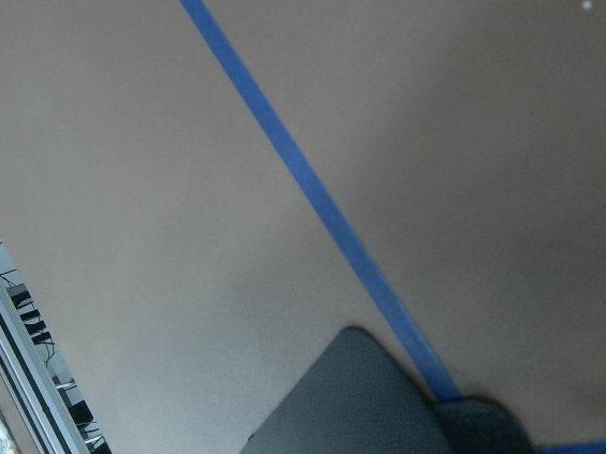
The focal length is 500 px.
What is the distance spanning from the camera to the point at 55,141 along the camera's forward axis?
325 millimetres

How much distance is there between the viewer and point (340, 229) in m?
0.174

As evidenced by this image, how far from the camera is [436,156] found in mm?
139

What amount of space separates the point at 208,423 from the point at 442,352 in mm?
189

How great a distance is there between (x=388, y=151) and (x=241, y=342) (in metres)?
0.136

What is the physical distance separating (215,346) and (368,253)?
0.129 m

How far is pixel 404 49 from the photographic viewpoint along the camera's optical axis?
5.31 inches

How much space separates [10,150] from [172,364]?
0.757 ft

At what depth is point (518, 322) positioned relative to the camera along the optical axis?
138 millimetres

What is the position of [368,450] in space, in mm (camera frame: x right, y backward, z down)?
(25, -196, 88)

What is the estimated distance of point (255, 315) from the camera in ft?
0.747

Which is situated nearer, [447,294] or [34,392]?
[447,294]

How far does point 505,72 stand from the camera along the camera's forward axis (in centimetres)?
11.9

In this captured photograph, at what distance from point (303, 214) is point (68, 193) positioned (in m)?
0.224

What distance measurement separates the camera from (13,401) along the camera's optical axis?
0.949m

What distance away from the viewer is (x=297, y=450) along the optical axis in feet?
0.755

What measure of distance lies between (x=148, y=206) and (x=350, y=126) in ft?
0.486

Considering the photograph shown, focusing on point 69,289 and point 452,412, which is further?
point 69,289

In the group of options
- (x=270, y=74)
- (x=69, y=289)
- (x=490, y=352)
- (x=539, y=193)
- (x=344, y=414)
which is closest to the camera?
(x=539, y=193)

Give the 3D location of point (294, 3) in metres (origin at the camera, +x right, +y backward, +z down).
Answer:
(-0.003, -0.155, -0.071)

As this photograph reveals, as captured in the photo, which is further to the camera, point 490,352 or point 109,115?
point 109,115

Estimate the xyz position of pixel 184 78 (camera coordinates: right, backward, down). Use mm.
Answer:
(-50, -207, -63)

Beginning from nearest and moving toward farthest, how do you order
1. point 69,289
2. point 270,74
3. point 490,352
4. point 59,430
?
point 490,352
point 270,74
point 69,289
point 59,430
